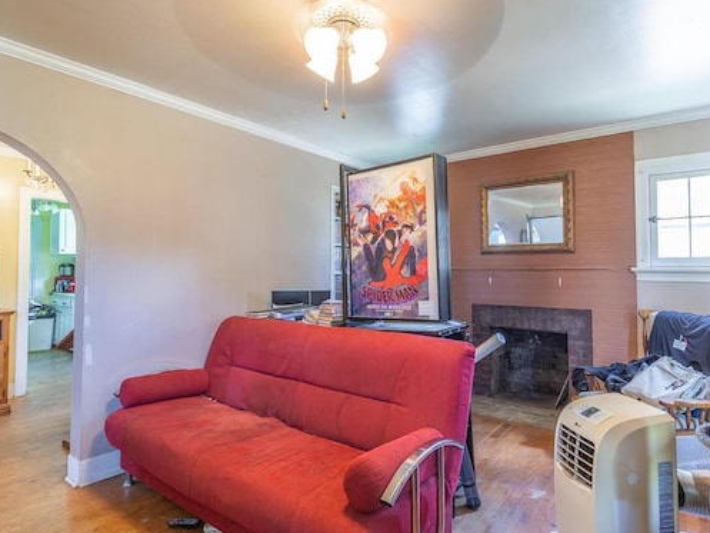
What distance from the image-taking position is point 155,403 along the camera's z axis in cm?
269

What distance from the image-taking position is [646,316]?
3.17 m

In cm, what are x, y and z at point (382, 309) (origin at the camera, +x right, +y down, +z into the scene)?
(18, 27, 263)

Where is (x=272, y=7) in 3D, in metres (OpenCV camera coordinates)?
(-0.38, -1.21, 1.91)

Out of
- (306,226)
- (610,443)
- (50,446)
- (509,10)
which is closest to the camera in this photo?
(610,443)

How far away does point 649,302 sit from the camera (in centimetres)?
327

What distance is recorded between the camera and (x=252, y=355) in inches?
113

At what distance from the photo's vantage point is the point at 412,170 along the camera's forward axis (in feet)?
8.05

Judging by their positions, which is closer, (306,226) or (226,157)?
(226,157)

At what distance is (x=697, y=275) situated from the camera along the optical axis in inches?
120

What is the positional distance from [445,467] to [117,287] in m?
2.30

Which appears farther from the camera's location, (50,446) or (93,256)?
(50,446)

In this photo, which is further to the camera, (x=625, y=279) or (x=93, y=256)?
(x=625, y=279)

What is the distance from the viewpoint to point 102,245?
8.91ft

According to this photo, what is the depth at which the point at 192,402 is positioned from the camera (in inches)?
109

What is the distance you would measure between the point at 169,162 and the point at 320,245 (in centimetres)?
167

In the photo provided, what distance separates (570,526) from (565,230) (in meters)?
2.82

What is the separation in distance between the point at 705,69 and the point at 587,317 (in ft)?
6.82

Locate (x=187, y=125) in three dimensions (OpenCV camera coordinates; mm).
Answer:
(-1253, -1075, 3170)

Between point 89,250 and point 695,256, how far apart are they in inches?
171

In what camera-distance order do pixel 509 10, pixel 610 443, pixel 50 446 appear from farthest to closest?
pixel 50 446, pixel 509 10, pixel 610 443

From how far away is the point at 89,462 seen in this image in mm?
2693

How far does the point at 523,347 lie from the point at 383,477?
3307 mm
